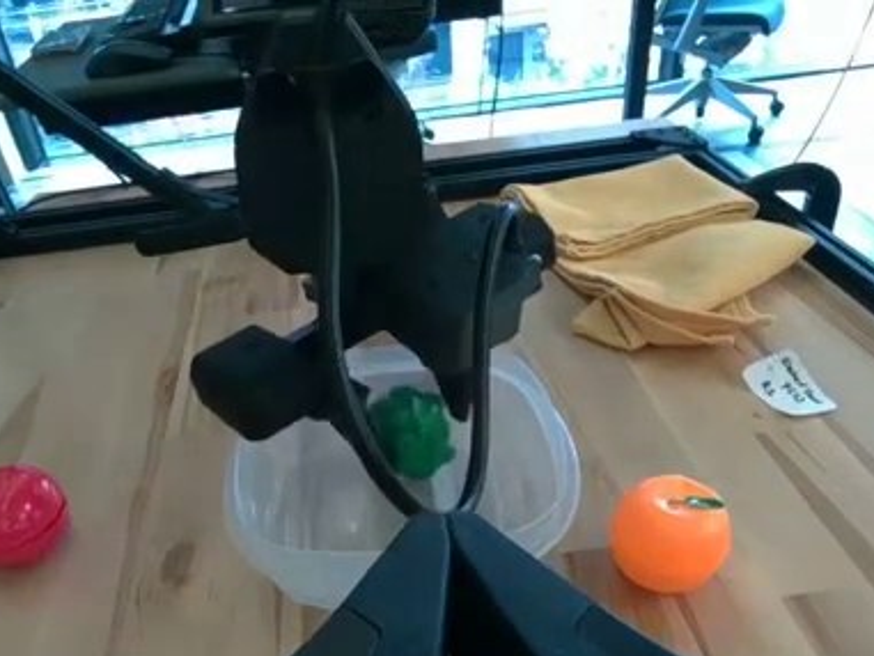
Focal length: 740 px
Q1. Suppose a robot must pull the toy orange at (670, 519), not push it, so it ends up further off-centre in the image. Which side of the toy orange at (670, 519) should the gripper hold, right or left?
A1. Right

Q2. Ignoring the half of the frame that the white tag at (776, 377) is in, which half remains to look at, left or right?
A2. Left

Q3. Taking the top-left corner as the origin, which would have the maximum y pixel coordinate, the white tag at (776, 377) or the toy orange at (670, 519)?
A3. The toy orange

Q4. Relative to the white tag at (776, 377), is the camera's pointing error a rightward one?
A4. No

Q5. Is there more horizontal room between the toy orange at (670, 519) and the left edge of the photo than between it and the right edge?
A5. Yes

